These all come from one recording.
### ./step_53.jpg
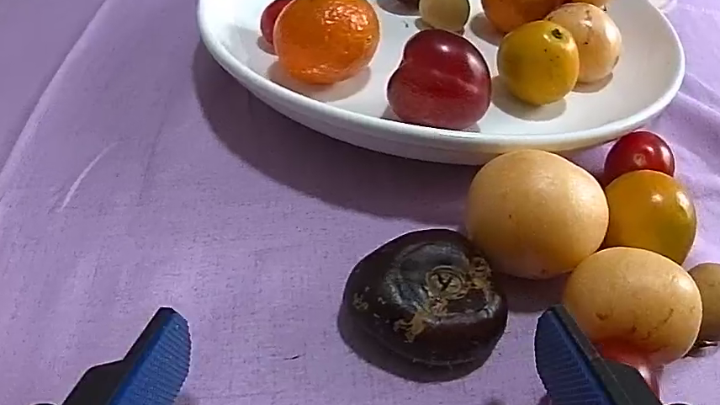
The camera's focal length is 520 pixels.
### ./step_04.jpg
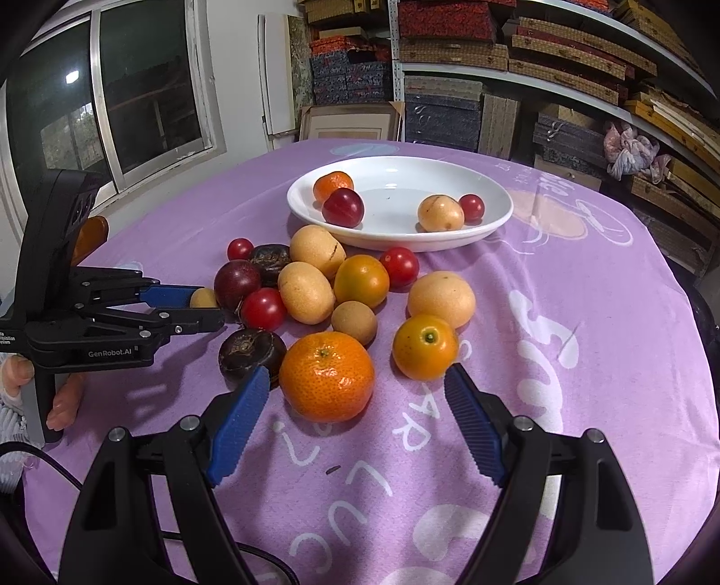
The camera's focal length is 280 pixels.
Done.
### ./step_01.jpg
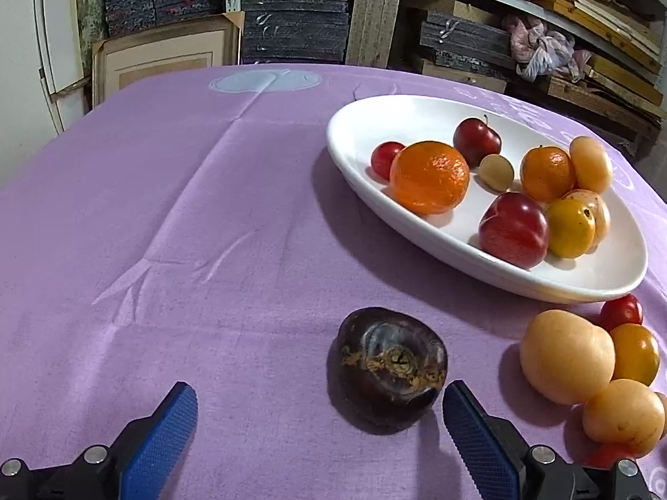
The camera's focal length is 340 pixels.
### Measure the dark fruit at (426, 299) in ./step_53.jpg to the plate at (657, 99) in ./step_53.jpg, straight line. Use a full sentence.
The dark fruit at (426, 299) in ./step_53.jpg and the plate at (657, 99) in ./step_53.jpg sit about 136 millimeters from each other.

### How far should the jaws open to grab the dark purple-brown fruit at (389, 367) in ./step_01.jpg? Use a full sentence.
Side to side, the width of the dark purple-brown fruit at (389, 367) in ./step_01.jpg is about 43 millimeters.

